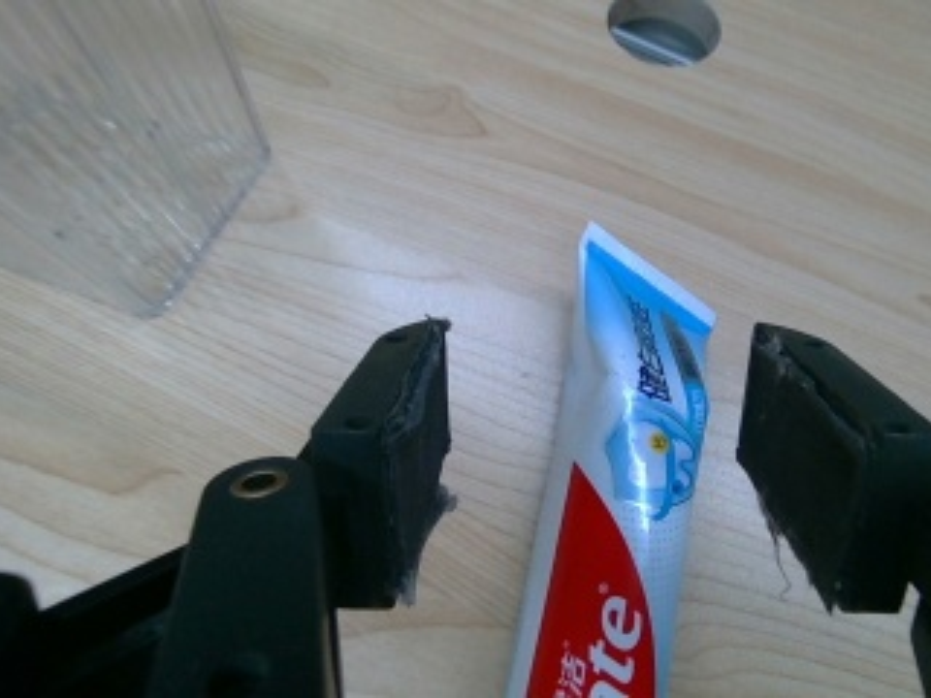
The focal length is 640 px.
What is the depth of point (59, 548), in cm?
17.9
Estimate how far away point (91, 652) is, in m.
0.063
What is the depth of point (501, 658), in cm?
17.5
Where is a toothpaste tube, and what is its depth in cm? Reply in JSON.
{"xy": [626, 492], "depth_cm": 15.6}
